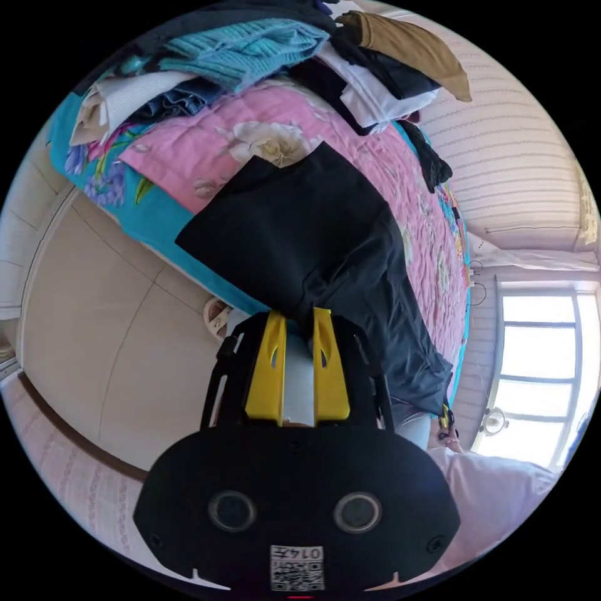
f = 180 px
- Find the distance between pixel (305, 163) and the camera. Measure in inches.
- 5.7in
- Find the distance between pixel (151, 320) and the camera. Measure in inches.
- 17.9in
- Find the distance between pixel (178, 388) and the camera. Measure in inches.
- 19.8in
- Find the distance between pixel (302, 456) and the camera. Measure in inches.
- 1.7in
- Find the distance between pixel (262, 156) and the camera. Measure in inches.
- 5.3in
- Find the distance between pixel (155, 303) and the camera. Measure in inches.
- 18.2in
